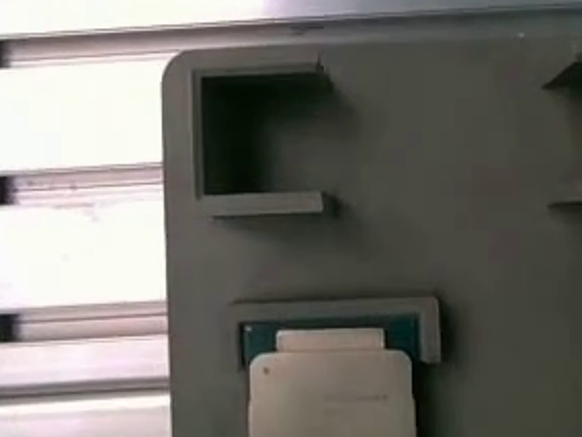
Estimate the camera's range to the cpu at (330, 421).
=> 0.215 metres
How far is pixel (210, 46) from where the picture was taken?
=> 0.240 metres
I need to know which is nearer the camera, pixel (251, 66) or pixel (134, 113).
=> Pixel (251, 66)
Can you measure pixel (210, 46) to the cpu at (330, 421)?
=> 0.112 metres
